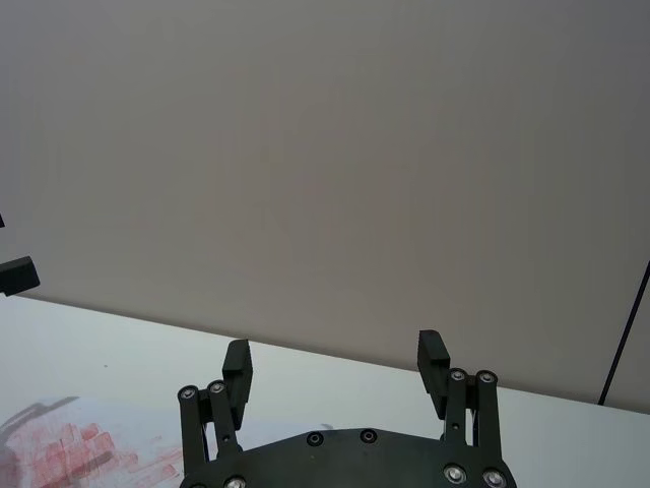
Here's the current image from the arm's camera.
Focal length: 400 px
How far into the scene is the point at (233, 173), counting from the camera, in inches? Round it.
about 16 inches
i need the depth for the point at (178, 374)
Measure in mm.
about 410 millimetres
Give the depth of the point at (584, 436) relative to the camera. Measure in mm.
about 353 millimetres
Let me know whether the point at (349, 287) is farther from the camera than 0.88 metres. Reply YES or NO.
NO
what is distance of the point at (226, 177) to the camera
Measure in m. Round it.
about 0.40 metres
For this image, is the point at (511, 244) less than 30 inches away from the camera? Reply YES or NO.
YES
